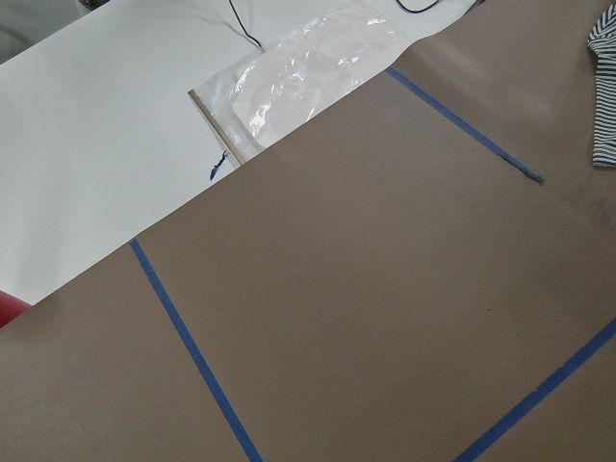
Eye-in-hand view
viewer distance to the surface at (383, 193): 0.517 m
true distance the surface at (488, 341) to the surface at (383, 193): 0.194 m
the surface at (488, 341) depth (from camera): 0.421 m
